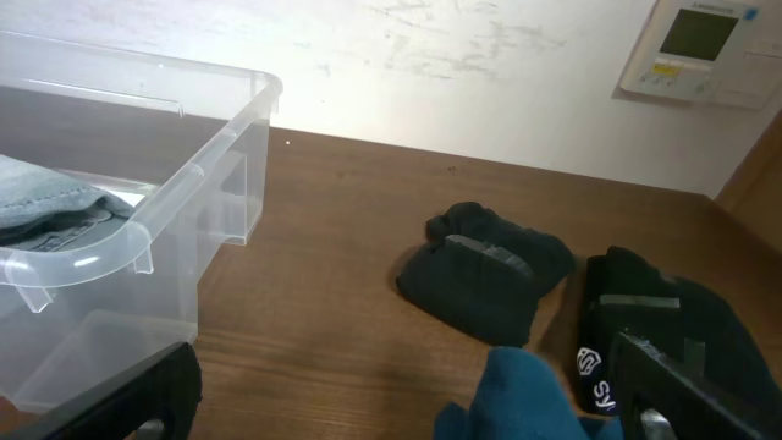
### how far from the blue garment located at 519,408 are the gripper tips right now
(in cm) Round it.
Around 9 centimetres.

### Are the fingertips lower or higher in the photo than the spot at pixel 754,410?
Higher.

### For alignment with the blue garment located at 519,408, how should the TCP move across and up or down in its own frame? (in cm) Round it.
Right by 5 centimetres, down by 6 centimetres.

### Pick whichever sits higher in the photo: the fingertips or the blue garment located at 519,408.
The fingertips.

